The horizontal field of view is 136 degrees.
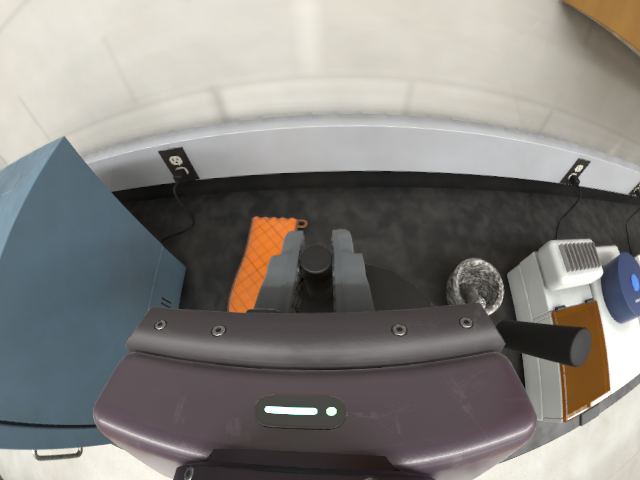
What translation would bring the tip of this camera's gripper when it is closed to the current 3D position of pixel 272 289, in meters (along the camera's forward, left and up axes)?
(-0.056, 0.018, -0.017)

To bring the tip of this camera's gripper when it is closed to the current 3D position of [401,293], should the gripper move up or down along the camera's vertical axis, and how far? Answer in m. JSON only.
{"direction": "down", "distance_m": 0.032}

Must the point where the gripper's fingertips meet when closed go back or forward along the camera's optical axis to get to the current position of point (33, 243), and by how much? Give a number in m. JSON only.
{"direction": "forward", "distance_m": 0.037}

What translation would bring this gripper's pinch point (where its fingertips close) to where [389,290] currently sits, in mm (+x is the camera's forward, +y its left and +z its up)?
(6, -46, -30)

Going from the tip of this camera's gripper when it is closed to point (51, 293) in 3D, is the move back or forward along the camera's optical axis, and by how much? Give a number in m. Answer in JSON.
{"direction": "forward", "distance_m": 0.062}

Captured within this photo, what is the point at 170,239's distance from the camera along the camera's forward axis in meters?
0.686

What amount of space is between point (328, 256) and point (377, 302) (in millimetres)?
59

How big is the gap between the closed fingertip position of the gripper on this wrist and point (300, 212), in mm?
549

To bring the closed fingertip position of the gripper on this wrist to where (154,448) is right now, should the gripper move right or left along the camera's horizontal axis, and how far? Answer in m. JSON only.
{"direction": "left", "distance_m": 0.035}

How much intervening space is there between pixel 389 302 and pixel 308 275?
0.217 ft

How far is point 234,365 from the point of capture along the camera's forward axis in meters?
0.061

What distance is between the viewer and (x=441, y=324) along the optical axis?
6.8 cm

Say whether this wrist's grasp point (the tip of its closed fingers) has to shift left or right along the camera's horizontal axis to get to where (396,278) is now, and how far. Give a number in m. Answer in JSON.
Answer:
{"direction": "right", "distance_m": 0.052}

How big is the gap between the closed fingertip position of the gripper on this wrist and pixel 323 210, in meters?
0.548

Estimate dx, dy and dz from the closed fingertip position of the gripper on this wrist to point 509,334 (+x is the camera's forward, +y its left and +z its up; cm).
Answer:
(0.9, -15.5, -7.4)

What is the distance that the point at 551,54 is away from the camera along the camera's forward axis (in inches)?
12.73

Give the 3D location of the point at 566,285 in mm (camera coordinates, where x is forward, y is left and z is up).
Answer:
(385, -506, -93)

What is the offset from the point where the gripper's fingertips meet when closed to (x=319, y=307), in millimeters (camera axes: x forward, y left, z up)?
(3, -1, -40)

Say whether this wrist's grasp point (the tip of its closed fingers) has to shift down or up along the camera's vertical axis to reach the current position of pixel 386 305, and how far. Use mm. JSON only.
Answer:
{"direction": "down", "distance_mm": 39}
